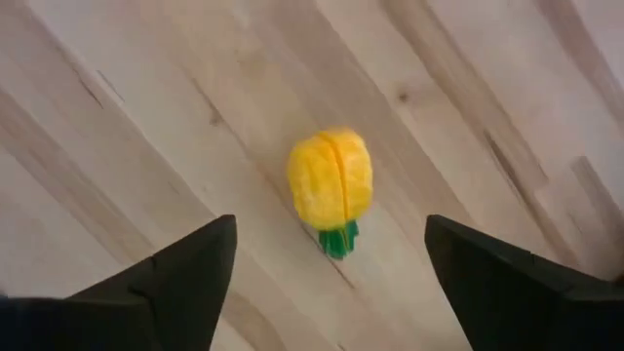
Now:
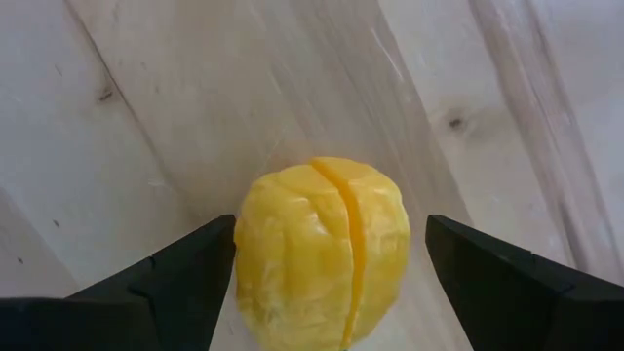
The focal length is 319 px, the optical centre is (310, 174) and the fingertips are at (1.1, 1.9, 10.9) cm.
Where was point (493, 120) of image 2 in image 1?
[427, 91]
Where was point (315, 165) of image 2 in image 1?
[318, 135]
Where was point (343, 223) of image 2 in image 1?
[332, 157]
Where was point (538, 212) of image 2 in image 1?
[471, 142]
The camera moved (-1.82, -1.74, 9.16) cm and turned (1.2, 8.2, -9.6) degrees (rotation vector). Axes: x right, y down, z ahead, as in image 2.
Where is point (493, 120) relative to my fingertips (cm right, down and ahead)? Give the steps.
In image 1: (427, 91)
Lens distortion: small
Without the rotation = (427, 91) rotated by (-1.2, -8.2, 9.6) degrees = (388, 117)
Disparity in x = 388 - 493 = -105 px
Pixels from centre = 388 - 310 = 78 px
Depth = (focal length × move right - pixels from centre × move ahead) / disparity = (319 × (-1.82) - 78 × 9.16) / (-105) = (-580.58 - 714.48) / (-105) = -1295.06 / (-105) = 12.3 cm
Right of the camera = (x - centre x) × depth / focal length = (493 - 310) × 12.3 / 319 = 7.1 cm
Down from the camera = (y - centre y) × depth / focal length = (120 - 174) × 12.3 / 319 = -2.1 cm
Offset = (right, down, depth) - fingertips = (7.1, -2.1, 12.3) - (1.1, 1.9, 10.9) = (6.0, -4.0, 1.4) cm
Between the fingers? no
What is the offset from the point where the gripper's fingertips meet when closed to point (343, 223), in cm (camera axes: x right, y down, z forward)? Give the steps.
In image 1: (332, 157)
Lens distortion: small
Without the rotation = (332, 157) rotated by (-1.2, -8.2, 9.6) degrees = (288, 164)
Disparity in y = 164 - 223 = -59 px
Pixels from centre = 164 - 174 = -10 px
Depth = (focal length × move down - pixels from centre × move ahead) / disparity = (319 × (-1.74) - (-10) × 9.16) / (-59) = (-555.06 - (-91.6)) / (-59) = -463.46 / (-59) = 7.9 cm
Right of the camera = (x - centre x) × depth / focal length = (343 - 310) × 7.9 / 319 = 0.8 cm
Down from the camera = (y - centre y) × depth / focal length = (223 - 174) × 7.9 / 319 = 1.2 cm
Offset = (right, down, depth) - fingertips = (0.8, 1.2, 7.9) - (1.1, 1.9, 10.9) = (-0.3, -0.7, -3.0) cm
Between the fingers? maybe
